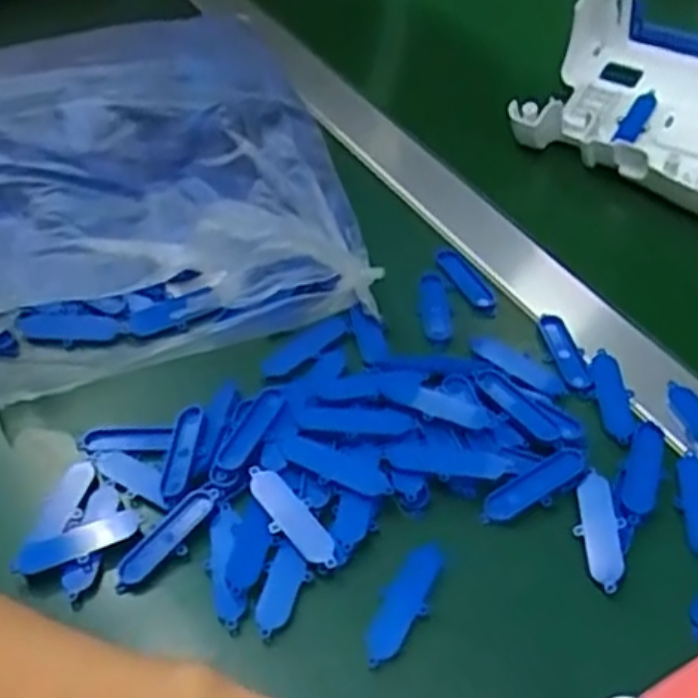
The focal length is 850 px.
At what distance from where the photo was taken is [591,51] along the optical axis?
24.59 inches

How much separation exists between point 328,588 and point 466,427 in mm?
102

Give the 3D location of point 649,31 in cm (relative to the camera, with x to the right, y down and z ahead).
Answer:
(21.3, -22.4, 61.5)

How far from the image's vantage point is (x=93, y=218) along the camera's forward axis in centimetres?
51.8

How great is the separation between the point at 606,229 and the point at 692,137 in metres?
0.080

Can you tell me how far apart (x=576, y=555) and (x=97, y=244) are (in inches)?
12.23

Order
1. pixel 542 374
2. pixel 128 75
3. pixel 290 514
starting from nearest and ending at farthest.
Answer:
pixel 290 514 → pixel 542 374 → pixel 128 75

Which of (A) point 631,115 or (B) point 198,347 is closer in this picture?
(B) point 198,347

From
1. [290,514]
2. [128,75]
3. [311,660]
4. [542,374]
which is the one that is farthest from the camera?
[128,75]

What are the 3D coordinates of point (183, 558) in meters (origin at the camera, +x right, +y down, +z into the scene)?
(-0.074, 0.094, 0.378)

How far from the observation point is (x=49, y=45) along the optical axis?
61.8 centimetres

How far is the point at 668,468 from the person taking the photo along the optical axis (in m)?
0.395

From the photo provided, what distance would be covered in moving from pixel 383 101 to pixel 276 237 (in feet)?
3.354

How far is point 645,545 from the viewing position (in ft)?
1.202

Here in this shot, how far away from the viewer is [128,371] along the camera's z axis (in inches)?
17.72

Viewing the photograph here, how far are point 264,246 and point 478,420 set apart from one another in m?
0.147

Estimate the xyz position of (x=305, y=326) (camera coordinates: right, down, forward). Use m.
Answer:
(-0.023, -0.012, 0.465)

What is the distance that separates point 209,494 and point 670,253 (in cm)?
36.2

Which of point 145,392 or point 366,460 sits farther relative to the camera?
point 145,392

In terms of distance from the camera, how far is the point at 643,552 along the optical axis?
14.33 inches

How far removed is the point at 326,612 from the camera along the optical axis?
0.356 m

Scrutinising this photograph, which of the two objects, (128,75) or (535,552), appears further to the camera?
(128,75)

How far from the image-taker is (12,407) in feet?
1.452
